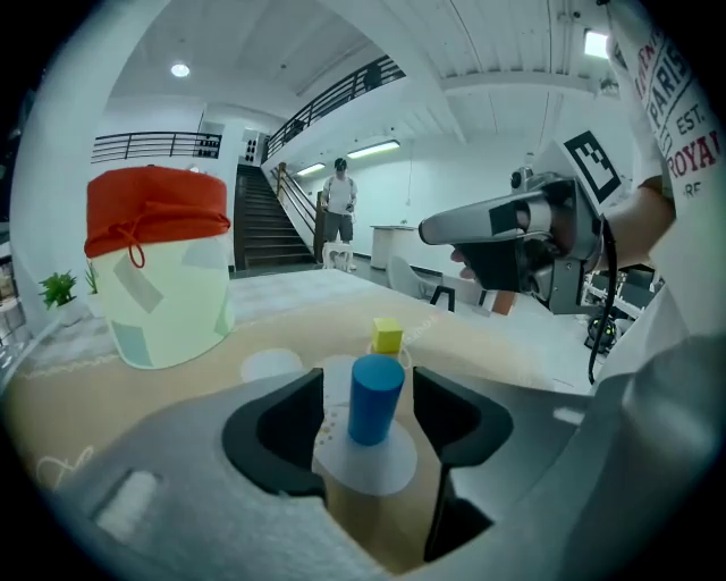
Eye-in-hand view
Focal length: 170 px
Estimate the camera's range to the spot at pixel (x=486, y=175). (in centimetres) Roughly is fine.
210
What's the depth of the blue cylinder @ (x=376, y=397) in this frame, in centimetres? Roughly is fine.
8
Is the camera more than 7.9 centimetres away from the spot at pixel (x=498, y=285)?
yes
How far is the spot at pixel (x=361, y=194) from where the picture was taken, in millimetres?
3774
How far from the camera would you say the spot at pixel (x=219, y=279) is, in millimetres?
164
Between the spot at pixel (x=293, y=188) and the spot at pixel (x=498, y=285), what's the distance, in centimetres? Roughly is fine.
461
